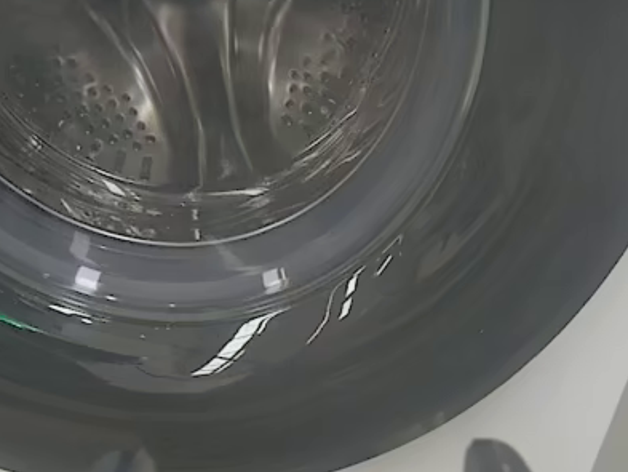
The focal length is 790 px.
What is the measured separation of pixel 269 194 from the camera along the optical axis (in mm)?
447

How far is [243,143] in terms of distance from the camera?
440 millimetres

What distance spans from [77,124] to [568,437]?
35.2cm

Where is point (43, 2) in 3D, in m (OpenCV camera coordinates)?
(-0.131, -0.112, 0.402)

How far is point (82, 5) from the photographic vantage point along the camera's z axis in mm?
407

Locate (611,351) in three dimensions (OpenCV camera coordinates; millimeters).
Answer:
(179, 70, 469)

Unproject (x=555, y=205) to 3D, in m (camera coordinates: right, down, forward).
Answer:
(0.114, -0.013, 0.376)

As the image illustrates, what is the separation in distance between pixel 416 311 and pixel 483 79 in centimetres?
11.6

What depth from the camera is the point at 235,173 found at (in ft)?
1.463

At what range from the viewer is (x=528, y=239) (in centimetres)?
38.3

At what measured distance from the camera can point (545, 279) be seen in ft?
1.272

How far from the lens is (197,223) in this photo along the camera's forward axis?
0.450 m

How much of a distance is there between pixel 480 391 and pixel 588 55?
0.175 metres

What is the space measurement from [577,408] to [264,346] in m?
0.212

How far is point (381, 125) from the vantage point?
41.9 cm

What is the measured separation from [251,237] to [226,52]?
0.099 metres

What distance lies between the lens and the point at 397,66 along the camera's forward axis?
0.407 metres

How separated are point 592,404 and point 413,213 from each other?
0.612 ft
